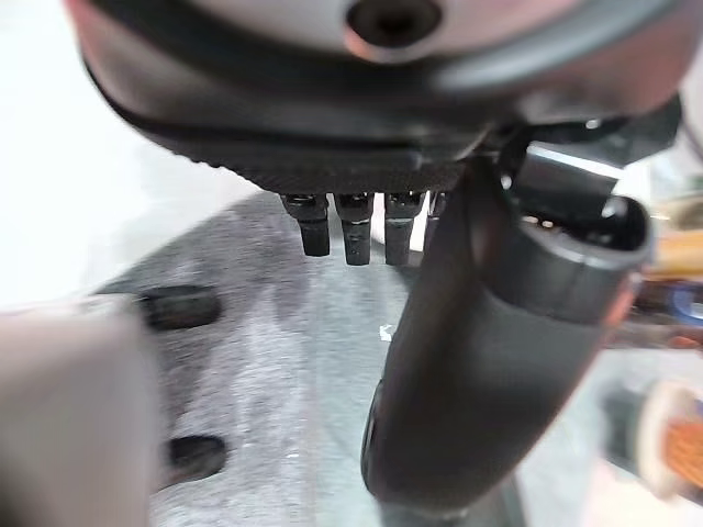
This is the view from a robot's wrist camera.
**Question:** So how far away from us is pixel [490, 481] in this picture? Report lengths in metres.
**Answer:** 0.085 m

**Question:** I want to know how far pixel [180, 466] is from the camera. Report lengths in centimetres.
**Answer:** 54.5 cm

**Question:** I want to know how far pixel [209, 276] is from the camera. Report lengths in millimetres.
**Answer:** 593 mm

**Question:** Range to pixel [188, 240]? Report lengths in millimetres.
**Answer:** 585 mm

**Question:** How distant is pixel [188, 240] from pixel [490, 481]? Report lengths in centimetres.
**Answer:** 62.0 cm

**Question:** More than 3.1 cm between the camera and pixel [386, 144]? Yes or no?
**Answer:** Yes

